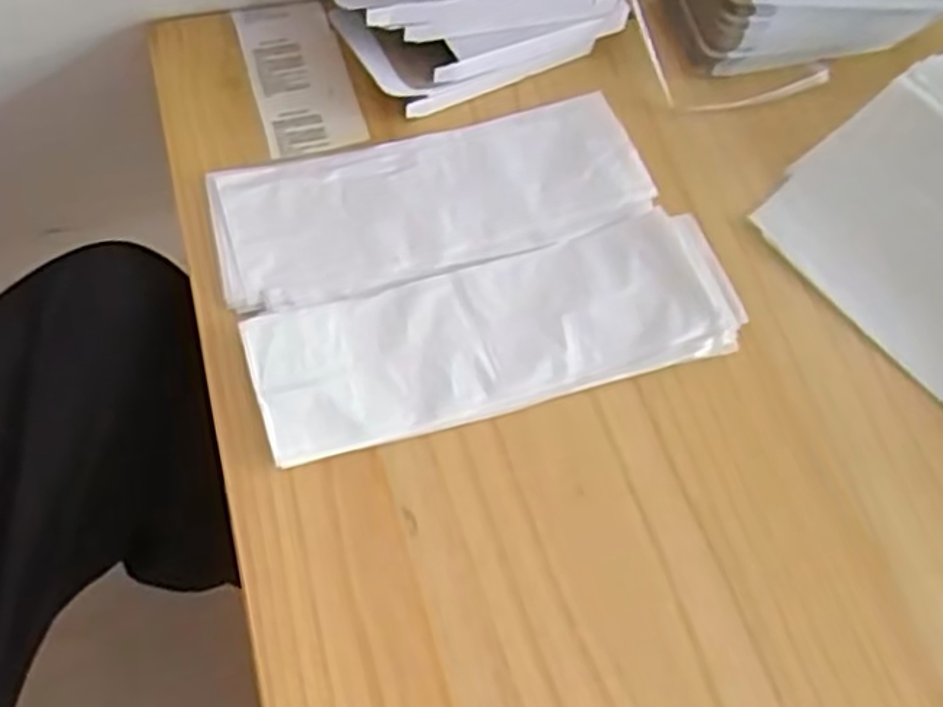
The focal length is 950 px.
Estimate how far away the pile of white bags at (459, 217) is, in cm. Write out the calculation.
Endpoints: (217, 254), (645, 163)
Physical span ≈ 25.1 cm
Apparent span = sqrt((645 - 217)^2 + (254 - 163)^2) = 438 px
Depth = focal length * physical span / apparent span = 950 * 25.1 / 438 = 54.4 cm
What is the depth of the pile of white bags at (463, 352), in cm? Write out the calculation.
Endpoints: (256, 401), (724, 275)
Physical span ≈ 25.8 cm
Apparent span = sqrt((724 - 256)^2 + (401 - 275)^2) = 485 px
Depth = focal length * physical span / apparent span = 950 * 25.8 / 485 = 50.5 cm
